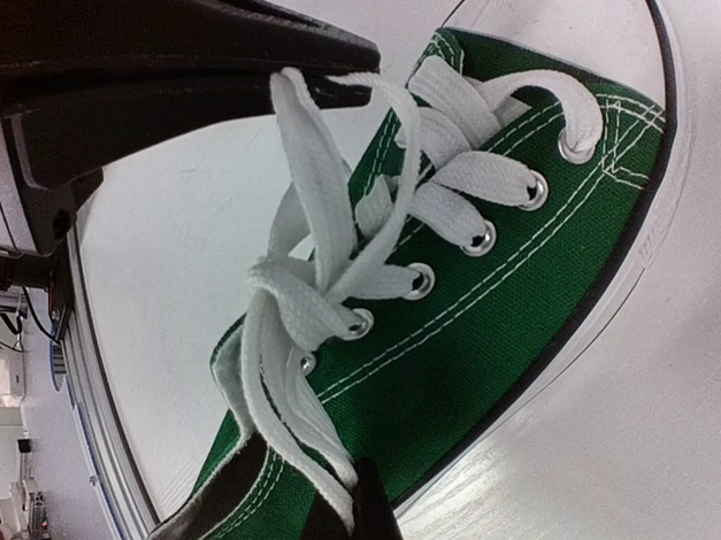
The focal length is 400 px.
Which has the larger distance to the camera, pixel [106, 424] or pixel [236, 71]?
=> Looks like pixel [106, 424].
Which has the larger distance to the camera, pixel [76, 364] or pixel [405, 480]?
=> Looks like pixel [76, 364].
Tell me how far into the scene pixel [538, 211] sits, measured from the camera. [mm]
=> Looks like 87 mm.
How far back from the lens is pixel [478, 352]? [mm]
=> Estimated at 95 mm.
